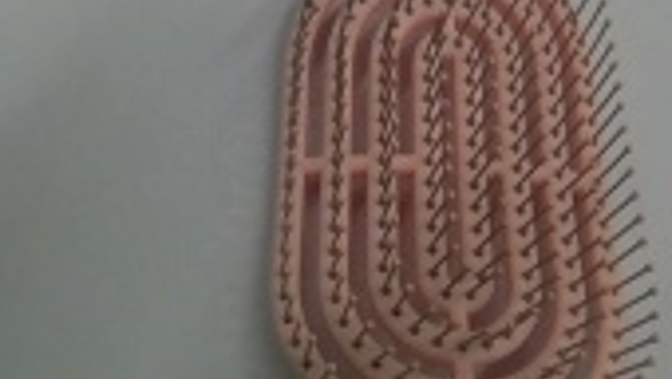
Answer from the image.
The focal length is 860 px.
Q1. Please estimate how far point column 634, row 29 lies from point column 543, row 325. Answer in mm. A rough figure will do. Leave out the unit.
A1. 86

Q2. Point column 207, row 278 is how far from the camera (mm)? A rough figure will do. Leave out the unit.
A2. 186

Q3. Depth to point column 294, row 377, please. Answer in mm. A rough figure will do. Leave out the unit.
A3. 180

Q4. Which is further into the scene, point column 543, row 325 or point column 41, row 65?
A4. point column 41, row 65

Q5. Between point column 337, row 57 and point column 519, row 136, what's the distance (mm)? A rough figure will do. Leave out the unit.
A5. 44

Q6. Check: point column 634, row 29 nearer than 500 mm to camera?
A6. Yes

